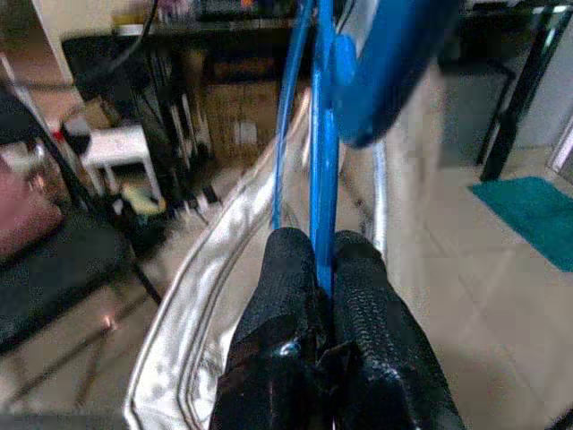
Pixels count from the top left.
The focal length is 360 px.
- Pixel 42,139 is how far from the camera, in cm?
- 87.0 centimetres
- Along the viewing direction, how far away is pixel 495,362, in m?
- 0.884 metres
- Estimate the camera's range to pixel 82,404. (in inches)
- 34.2 inches
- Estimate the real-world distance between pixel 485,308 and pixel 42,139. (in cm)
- 123.4 centimetres
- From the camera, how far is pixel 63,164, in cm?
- 92.5 centimetres
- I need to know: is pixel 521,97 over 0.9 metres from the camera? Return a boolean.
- true
